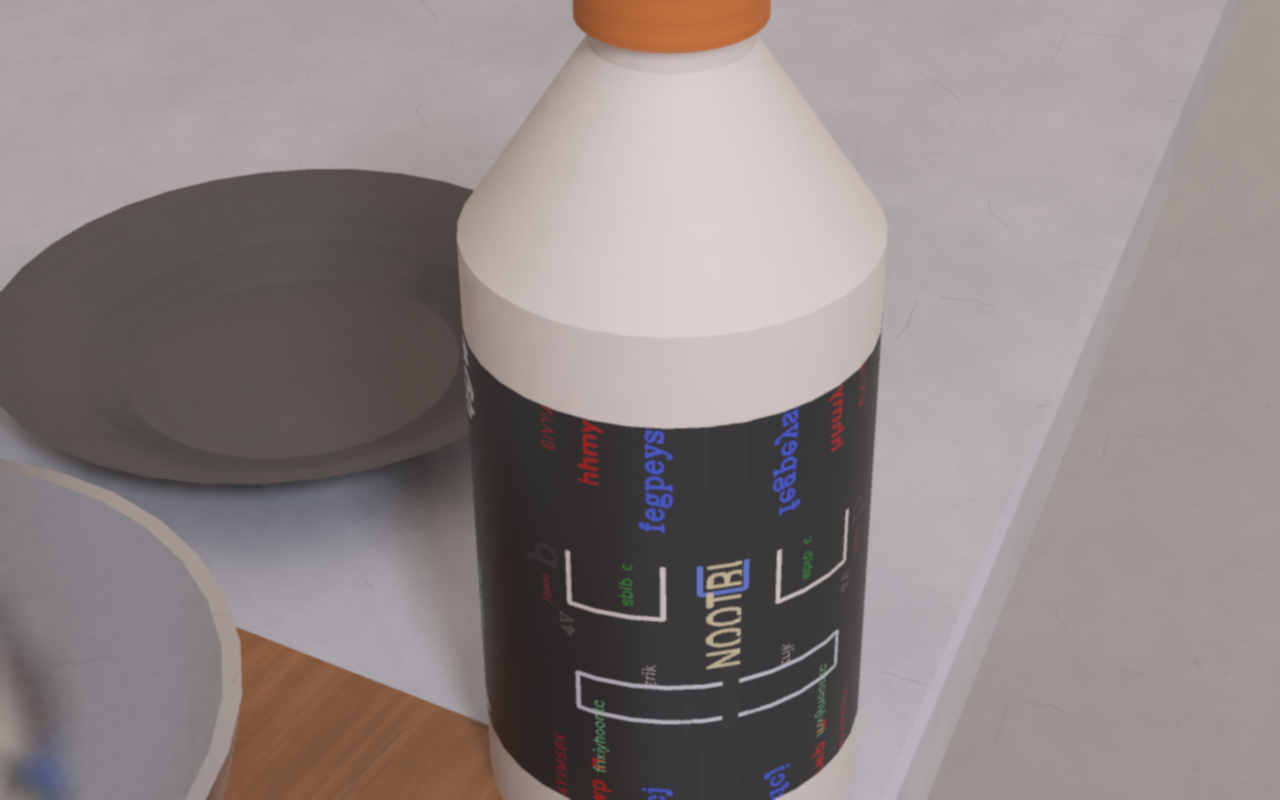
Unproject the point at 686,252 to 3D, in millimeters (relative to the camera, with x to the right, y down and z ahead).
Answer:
(7, -22, 314)

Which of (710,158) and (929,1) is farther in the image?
(929,1)

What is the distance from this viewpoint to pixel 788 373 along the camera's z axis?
0.323 meters

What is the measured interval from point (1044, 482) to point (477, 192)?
0.698 feet

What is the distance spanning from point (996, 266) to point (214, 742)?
0.292m

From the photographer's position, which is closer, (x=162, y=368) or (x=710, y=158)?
(x=710, y=158)

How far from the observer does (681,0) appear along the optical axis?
30.6cm

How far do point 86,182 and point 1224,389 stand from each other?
3.976ft

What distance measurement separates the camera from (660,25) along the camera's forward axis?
30.8 centimetres

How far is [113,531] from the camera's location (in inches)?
14.86

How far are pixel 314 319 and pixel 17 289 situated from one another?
71 mm

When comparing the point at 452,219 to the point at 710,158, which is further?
the point at 452,219

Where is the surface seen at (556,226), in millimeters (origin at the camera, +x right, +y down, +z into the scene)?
(-13, -26, 320)

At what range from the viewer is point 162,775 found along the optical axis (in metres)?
0.365

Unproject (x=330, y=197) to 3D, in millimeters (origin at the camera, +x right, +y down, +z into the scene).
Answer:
(-81, -53, 556)

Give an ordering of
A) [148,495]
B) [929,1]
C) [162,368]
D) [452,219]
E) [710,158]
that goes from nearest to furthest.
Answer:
1. [710,158]
2. [148,495]
3. [162,368]
4. [452,219]
5. [929,1]

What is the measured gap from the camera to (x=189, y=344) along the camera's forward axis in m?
0.520

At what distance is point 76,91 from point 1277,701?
3.119 ft

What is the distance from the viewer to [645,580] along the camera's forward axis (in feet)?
1.115

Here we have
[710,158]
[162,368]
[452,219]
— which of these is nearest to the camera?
[710,158]

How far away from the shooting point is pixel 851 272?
0.326 m

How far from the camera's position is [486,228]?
33.1 cm

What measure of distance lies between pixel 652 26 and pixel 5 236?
12.48 inches
